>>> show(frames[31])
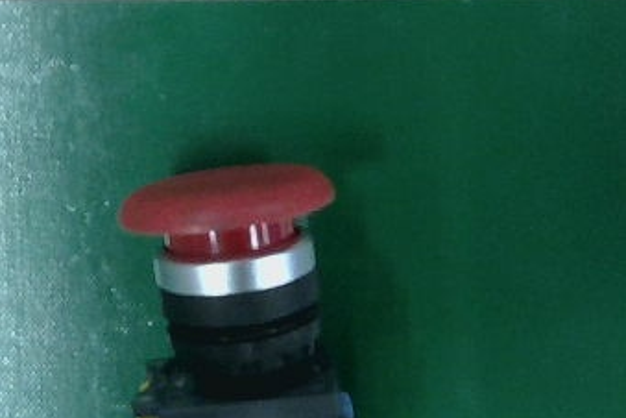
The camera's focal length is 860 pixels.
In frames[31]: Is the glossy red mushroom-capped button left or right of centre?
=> Left
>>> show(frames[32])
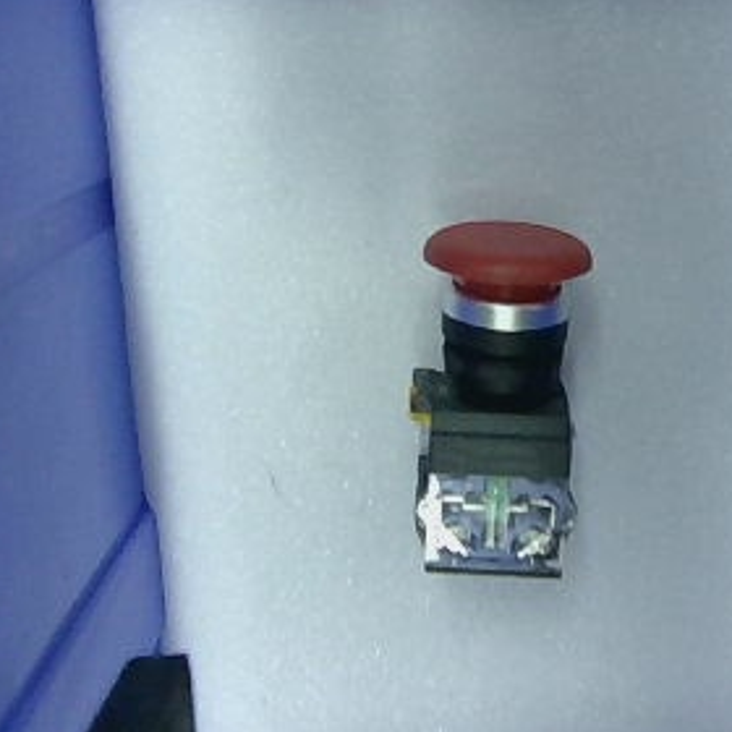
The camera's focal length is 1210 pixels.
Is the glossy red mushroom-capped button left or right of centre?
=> Right
